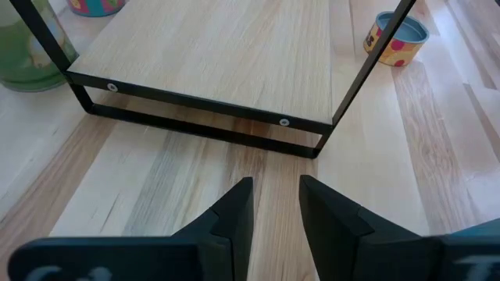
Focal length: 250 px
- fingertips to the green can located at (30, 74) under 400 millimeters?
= yes
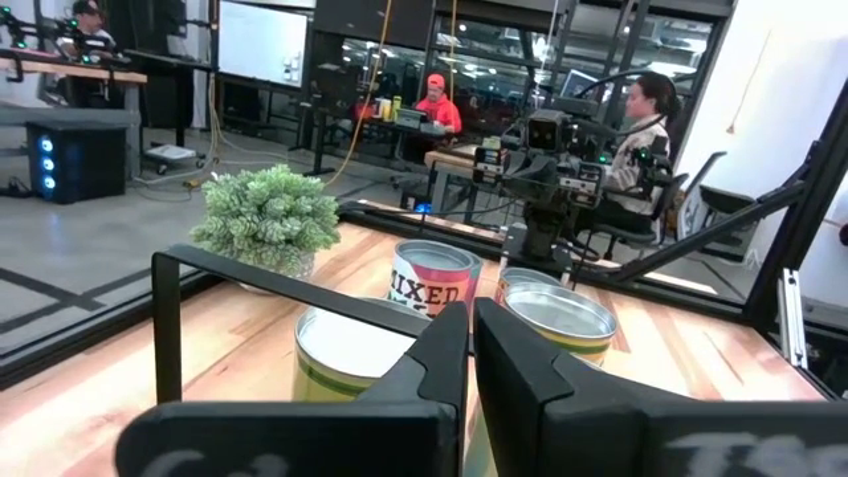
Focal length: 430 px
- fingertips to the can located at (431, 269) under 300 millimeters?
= yes
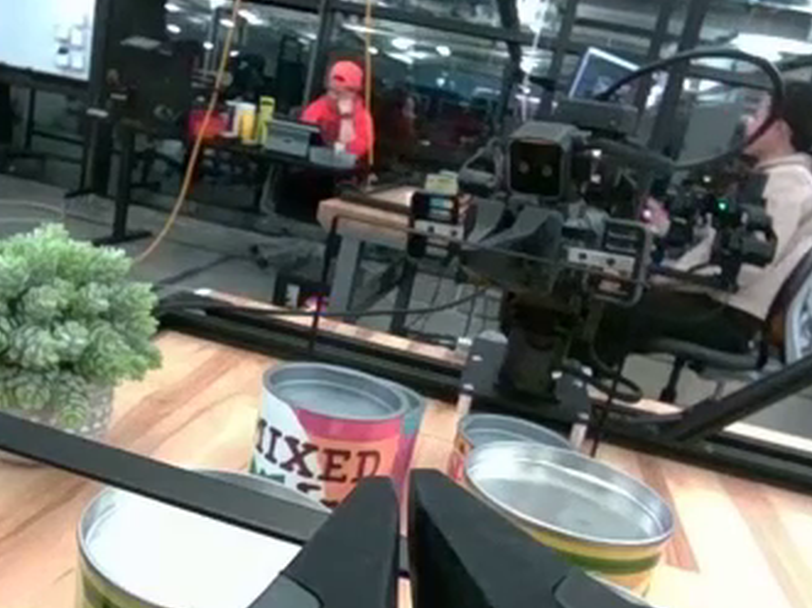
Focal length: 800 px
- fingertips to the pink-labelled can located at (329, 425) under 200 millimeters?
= yes
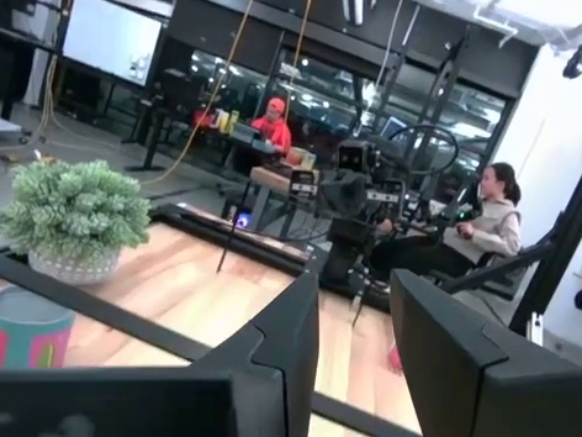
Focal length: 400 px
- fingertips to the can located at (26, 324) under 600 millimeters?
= yes
